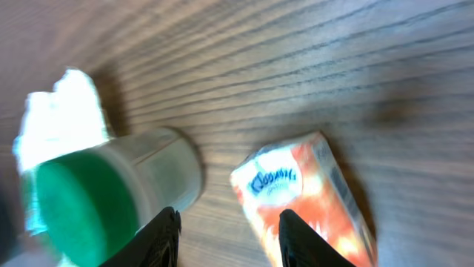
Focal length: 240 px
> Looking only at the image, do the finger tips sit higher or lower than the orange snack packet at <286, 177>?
Lower
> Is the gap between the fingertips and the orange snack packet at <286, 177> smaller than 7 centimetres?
Yes
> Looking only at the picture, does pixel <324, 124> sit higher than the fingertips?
Yes
